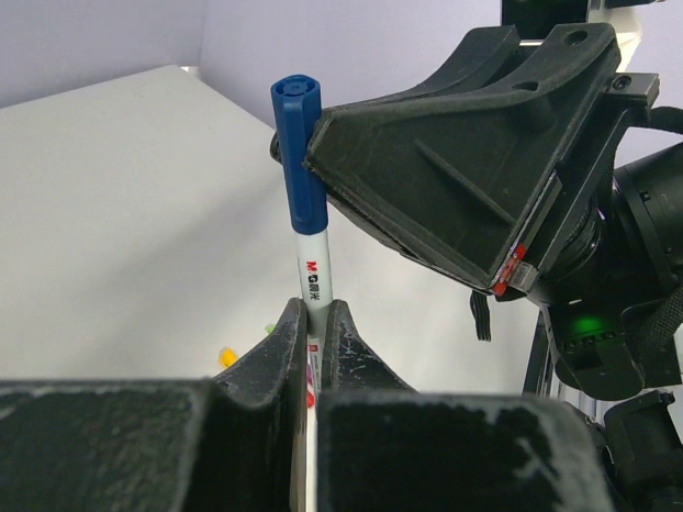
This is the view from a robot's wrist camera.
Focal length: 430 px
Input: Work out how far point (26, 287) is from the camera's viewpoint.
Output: Looks like 37.7 centimeters.
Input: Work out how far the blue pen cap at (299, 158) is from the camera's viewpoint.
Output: Looks like 11.3 centimeters.
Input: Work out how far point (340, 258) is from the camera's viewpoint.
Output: Looks like 54.9 centimeters.
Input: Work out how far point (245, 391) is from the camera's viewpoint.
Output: Looks like 7.4 centimeters.
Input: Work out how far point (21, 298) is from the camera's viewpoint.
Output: Looks like 36.9 centimeters.
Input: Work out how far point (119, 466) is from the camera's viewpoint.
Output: Looks like 3.1 centimeters.
